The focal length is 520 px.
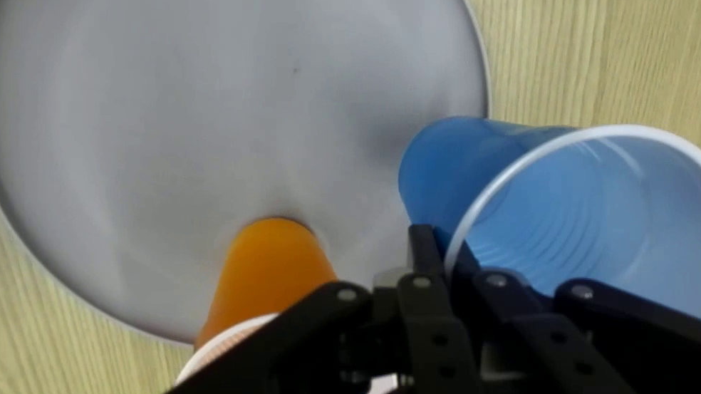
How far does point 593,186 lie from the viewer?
20.7 centimetres

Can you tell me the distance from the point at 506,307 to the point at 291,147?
7.78 inches

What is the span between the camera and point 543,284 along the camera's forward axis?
0.213 m

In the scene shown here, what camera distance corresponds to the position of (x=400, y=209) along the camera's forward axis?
32.0cm

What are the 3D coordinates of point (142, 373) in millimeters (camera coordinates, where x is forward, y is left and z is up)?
(334, 135, -115)

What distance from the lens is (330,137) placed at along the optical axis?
29.6cm

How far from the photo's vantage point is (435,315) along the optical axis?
0.109 meters

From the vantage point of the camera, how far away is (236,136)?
0.287 meters

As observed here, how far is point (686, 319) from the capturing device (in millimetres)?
110

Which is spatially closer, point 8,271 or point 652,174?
point 652,174

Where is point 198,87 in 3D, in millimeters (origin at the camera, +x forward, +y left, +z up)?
(275, 80, 57)

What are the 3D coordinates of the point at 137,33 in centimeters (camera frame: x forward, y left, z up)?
(26.1, 10.6, 8.2)

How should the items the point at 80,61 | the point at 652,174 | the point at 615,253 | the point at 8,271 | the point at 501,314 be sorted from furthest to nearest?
the point at 8,271
the point at 80,61
the point at 615,253
the point at 652,174
the point at 501,314

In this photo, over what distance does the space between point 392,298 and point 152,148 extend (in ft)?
0.652

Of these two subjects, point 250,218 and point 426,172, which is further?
point 250,218

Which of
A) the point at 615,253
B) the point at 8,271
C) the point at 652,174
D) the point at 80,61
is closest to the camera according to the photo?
the point at 652,174

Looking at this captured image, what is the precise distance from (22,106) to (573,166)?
26.3cm

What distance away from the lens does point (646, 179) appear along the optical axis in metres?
0.182

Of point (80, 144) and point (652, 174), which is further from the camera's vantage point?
point (80, 144)

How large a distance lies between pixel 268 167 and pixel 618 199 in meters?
0.177

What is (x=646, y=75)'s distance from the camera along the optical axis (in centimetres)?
32.2

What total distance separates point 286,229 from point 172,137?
0.260ft

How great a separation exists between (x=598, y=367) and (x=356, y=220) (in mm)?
231
